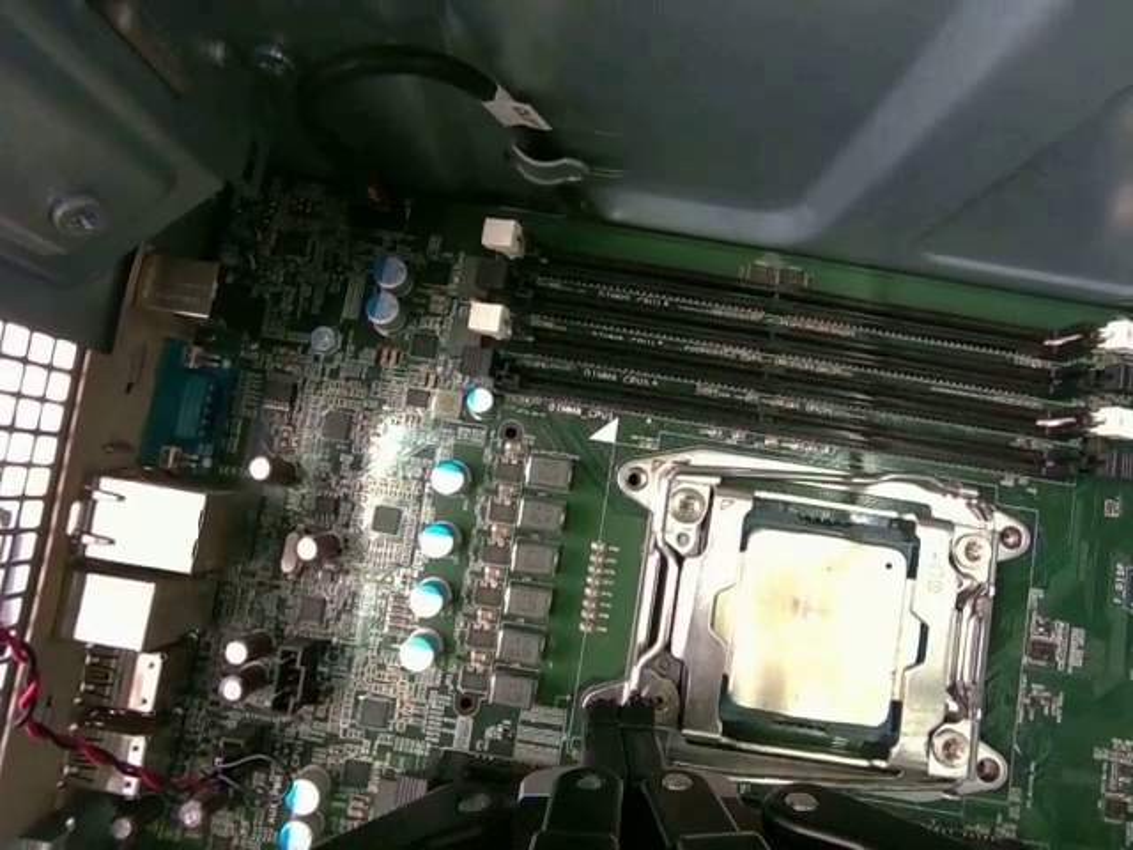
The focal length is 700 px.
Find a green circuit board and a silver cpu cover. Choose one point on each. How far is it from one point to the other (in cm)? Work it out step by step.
Green circuit board: pixel (367, 415), depth ≈ 17.4 cm
Silver cpu cover: pixel (808, 647), depth ≈ 16.3 cm
Offset in the image plane ≈ 11.9 cm
Depth offset = 17.4 - 16.3 = 1.1 cm
Total distance = sqrt(offset in the image plane^2 + depth offset^2) = sqrt(11.9^2 + 1.1^2) = 12.0 cm
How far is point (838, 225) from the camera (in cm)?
16.4
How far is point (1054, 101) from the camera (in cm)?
10.9
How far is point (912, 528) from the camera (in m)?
0.17
